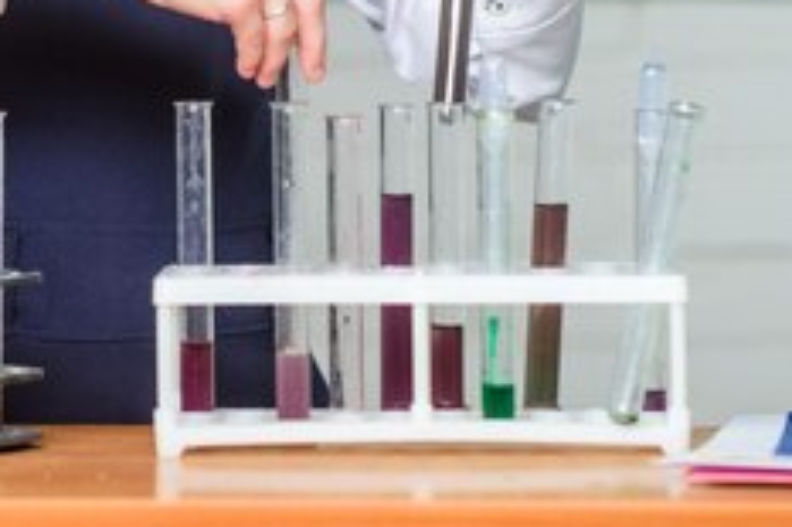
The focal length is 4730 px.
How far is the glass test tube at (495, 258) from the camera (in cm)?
219.5
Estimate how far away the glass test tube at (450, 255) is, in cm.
220.7
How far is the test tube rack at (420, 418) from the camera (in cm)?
215.7
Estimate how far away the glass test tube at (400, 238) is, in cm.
221.2
